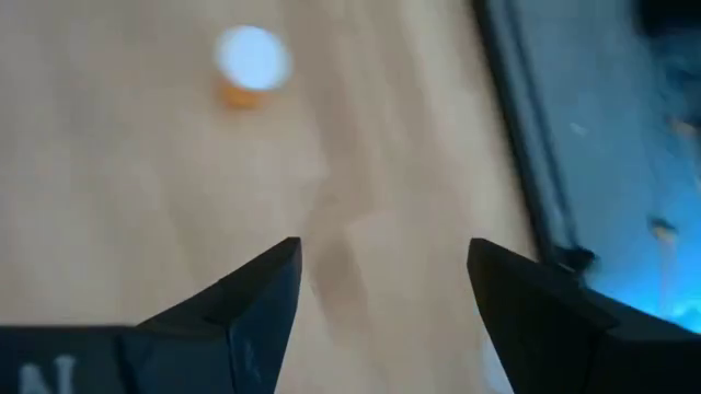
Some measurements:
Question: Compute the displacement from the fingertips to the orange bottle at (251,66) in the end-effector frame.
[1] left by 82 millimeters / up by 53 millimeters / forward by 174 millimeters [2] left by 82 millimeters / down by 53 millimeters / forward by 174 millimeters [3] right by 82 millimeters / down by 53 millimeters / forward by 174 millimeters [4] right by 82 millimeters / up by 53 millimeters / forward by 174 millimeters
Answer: [1]

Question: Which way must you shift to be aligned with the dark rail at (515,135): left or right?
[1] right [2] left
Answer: [1]

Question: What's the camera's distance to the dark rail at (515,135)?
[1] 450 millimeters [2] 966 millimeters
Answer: [1]

